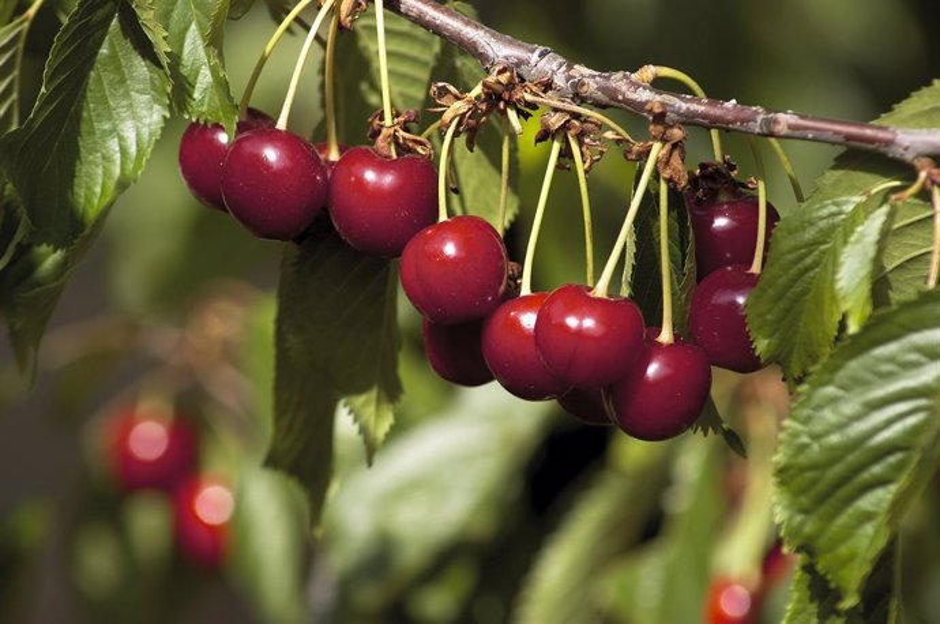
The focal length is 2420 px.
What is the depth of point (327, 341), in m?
0.558
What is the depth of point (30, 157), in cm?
49.9
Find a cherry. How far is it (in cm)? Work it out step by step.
Location: (455, 270)
Endpoints: (418, 309), (493, 229)
Apparent size = sqrt((493 - 418)^2 + (309 - 229)^2) = 110 px
Real size ≈ 2.2 cm
Distance from the camera = focal length * real size / apparent size = 2420 * 2.2 / 110 = 48.4 cm
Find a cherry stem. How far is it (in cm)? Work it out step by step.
Location: (665, 267)
Endpoints: (661, 176), (668, 344)
Apparent size = sqrt((668 - 661)^2 + (344 - 176)^2) = 168 px
Real size ≈ 3.4 cm
Distance from the camera = focal length * real size / apparent size = 2420 * 3.4 / 168 = 49.0 cm
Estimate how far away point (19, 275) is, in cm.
55.4
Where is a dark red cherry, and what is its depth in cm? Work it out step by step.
Location: (274, 183)
Endpoints: (251, 132), (297, 236)
Apparent size = sqrt((297 - 251)^2 + (236 - 132)^2) = 114 px
Real size ≈ 2.3 cm
Distance from the camera = focal length * real size / apparent size = 2420 * 2.3 / 114 = 48.8 cm
